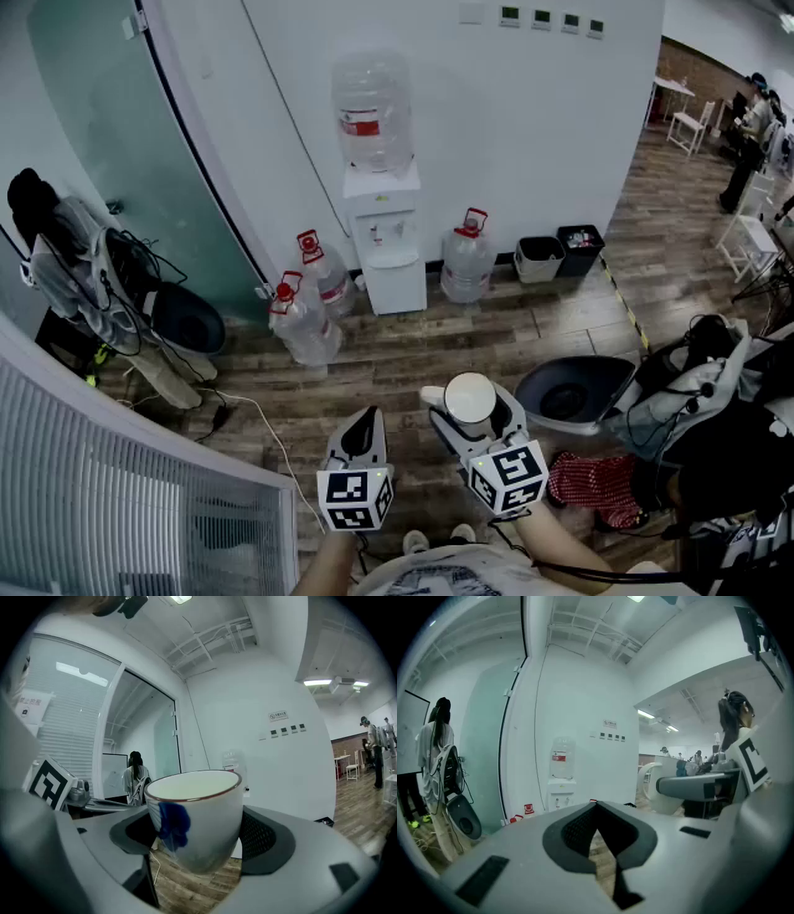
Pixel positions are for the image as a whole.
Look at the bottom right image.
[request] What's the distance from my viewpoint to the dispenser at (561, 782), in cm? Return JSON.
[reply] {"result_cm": 90.4}
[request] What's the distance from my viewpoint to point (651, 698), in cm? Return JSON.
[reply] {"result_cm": 130.3}
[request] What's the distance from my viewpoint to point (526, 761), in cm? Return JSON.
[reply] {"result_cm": 96.1}
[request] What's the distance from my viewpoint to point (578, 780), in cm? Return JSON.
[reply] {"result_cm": 124.3}
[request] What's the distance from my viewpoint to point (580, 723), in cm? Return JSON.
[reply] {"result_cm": 124.3}
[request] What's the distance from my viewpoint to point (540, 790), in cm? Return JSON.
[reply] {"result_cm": 102.8}
